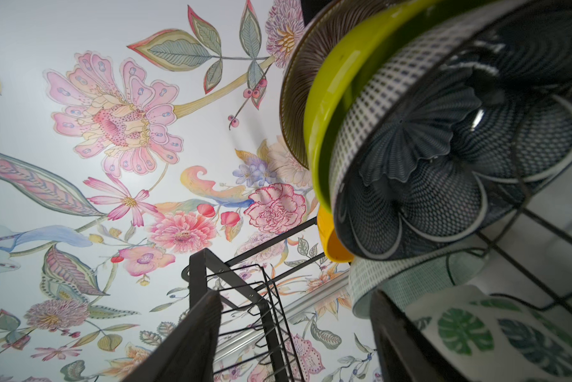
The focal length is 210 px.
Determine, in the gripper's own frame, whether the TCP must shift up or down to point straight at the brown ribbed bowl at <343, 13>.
Up
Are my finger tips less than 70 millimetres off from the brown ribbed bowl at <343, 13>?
No
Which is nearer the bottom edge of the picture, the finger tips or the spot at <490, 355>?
The spot at <490, 355>
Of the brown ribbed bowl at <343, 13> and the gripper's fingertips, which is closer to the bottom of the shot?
The gripper's fingertips
